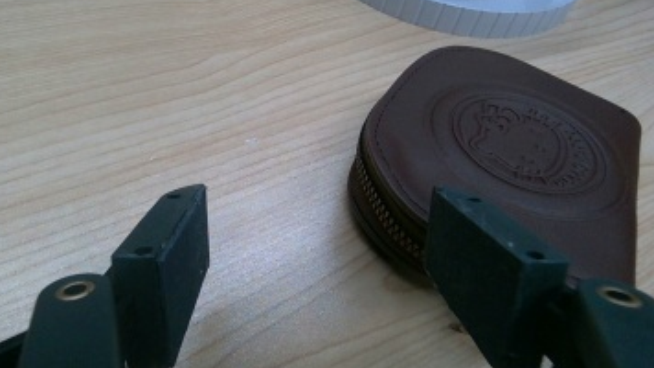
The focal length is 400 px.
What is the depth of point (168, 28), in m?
0.20
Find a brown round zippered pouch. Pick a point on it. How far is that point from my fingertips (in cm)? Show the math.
Where the fingertips would meet: pixel (313, 218), depth ≈ 11.4 cm
Brown round zippered pouch: pixel (484, 127), depth ≈ 13.6 cm
Forward = object depth − fingertip depth = 13.6 − 11.4 = 2.2 cm
Right of the fingertips ≈ 6.0 cm
Down from the fingertips ≈ -2.9 cm
Distance = √(forward² + right² + down²) = √(2.2² + 6.0² + (-2.9)²) = 7.0 cm
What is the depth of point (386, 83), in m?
0.19
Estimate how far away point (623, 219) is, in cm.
11.8
